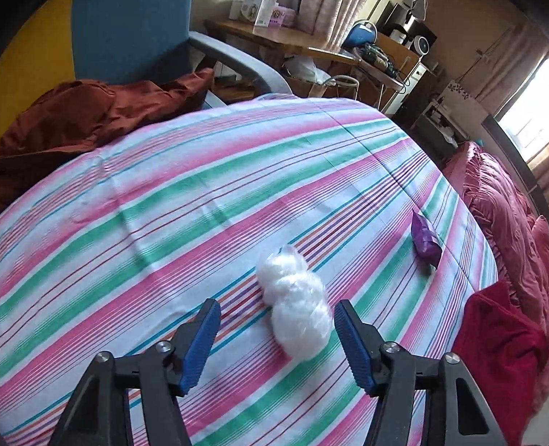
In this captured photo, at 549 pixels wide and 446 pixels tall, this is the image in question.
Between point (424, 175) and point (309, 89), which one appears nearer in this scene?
point (424, 175)

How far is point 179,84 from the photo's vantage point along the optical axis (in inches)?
12.63

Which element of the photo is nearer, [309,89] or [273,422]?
[273,422]

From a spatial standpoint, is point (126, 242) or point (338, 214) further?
point (338, 214)

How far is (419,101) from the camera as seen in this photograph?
5.596 feet

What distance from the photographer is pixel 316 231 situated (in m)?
0.204

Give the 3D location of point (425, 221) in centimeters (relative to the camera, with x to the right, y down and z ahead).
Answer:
(18.1, -0.7, 22.3)

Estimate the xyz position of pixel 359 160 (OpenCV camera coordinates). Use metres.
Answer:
(0.119, -0.090, 0.291)

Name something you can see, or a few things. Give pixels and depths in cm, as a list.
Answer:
- purple packet (425,239): 20.7 cm
- counter (170,192): 18.1 cm

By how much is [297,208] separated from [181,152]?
132 mm

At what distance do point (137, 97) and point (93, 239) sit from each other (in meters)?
0.270

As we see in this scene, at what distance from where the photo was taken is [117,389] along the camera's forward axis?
0.160 feet

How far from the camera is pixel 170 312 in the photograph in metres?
0.133

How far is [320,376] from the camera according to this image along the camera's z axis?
135mm

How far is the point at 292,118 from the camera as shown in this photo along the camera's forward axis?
0.298m

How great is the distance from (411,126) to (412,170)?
2238 millimetres

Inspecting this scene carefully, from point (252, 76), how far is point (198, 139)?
0.295 meters

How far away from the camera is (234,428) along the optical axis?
99 millimetres
